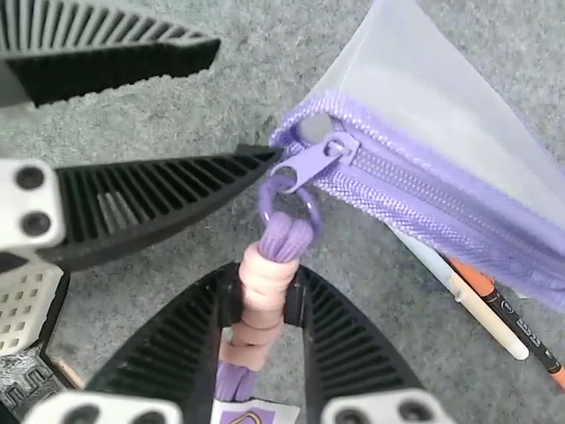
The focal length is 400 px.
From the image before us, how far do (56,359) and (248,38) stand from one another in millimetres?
253

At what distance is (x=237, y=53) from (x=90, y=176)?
0.215 meters

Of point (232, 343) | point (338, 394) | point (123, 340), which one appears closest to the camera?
point (338, 394)

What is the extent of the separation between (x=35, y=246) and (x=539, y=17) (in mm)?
360

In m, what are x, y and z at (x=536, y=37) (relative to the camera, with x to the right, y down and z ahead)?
(0.185, -0.132, 0.299)

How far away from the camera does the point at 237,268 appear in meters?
0.118

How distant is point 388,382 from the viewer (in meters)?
0.083

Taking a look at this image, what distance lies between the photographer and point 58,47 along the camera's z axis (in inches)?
4.18

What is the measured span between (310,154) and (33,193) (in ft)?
0.236

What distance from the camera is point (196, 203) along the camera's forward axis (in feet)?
0.346

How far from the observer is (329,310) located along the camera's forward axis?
0.353ft

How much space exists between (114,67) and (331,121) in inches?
2.60

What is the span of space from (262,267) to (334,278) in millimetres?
177

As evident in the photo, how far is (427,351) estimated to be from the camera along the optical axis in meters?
0.275

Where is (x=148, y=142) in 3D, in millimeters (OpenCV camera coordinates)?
(-98, -48, 275)

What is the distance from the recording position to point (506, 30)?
298 millimetres

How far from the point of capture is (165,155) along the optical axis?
0.903 ft

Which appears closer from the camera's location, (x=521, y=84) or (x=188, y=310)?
(x=188, y=310)

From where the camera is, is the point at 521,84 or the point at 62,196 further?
the point at 521,84

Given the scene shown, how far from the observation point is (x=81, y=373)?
26.0 cm

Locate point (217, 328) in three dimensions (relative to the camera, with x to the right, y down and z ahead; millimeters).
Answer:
(-18, 29, 100)

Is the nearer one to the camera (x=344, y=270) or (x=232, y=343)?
(x=232, y=343)

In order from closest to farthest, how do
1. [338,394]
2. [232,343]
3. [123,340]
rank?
[338,394] → [232,343] → [123,340]
